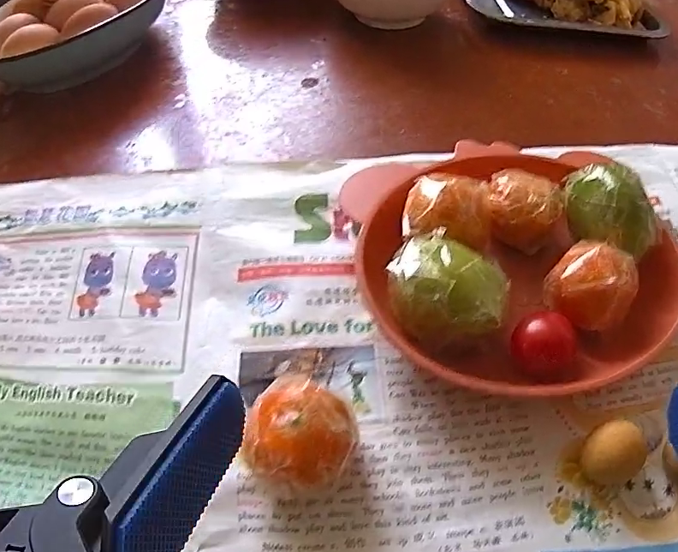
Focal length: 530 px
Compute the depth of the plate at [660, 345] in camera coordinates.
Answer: 7.4 in.
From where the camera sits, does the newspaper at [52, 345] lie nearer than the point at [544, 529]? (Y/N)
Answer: N.
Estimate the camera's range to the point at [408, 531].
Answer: 7.1 in.
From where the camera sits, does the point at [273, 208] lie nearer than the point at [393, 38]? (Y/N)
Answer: Y.
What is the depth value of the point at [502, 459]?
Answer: 7.6 in.
